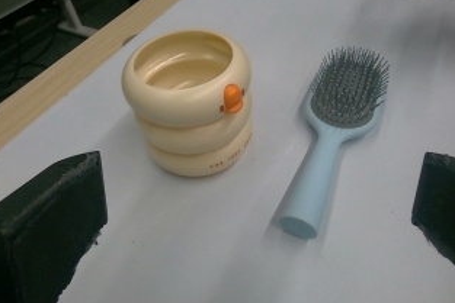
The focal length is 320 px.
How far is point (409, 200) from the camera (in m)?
0.265
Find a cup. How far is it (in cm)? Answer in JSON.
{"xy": [188, 110], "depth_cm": 22.5}
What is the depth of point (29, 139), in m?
0.336
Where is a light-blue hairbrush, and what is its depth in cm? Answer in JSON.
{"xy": [336, 135], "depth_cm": 28.9}
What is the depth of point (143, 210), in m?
0.274
